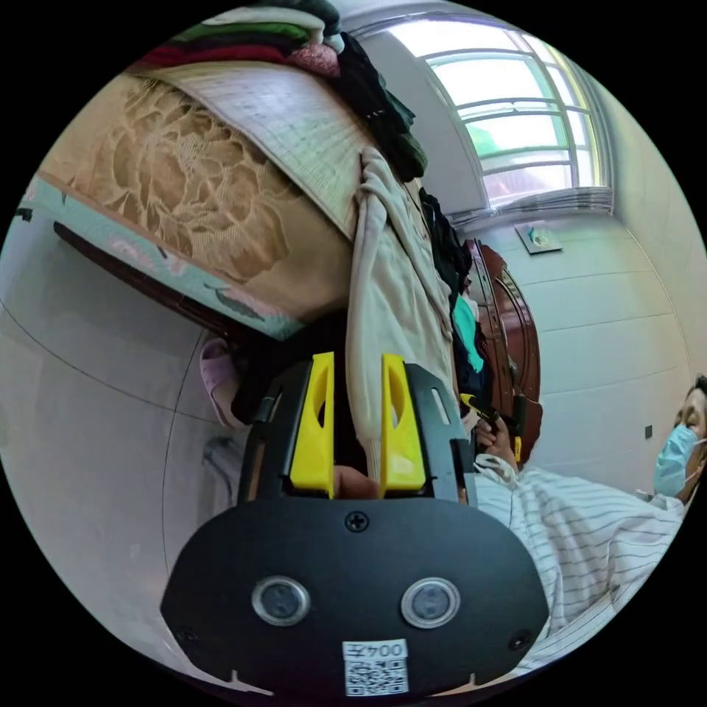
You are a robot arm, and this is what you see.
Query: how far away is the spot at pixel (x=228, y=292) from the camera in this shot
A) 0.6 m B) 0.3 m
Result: A
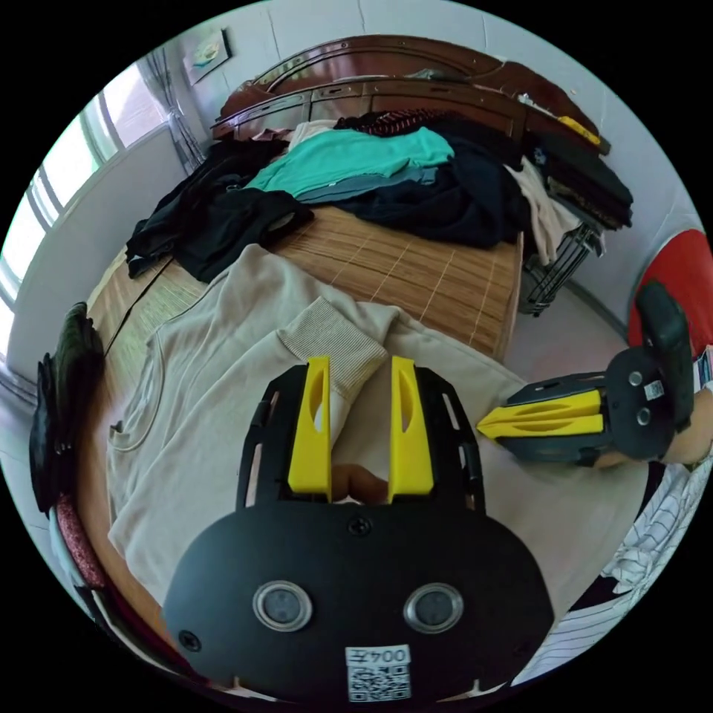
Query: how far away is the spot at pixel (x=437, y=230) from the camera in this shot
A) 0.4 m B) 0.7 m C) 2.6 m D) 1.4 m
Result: B
